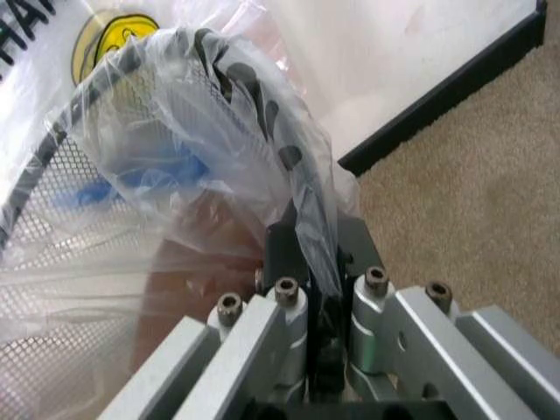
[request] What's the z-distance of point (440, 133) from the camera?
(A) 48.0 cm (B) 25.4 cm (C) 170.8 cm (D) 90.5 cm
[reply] (A) 48.0 cm
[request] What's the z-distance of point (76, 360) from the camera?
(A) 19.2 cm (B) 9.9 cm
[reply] (A) 19.2 cm
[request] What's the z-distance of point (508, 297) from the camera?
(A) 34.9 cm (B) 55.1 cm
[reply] (A) 34.9 cm
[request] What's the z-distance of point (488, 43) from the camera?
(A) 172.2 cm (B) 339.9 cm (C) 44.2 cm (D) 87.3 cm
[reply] (C) 44.2 cm
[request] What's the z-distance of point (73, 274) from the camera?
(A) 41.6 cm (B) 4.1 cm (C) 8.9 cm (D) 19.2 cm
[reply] (D) 19.2 cm
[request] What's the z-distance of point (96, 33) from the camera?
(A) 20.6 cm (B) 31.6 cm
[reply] (B) 31.6 cm
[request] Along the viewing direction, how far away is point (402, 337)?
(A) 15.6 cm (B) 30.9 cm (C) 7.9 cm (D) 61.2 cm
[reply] (C) 7.9 cm
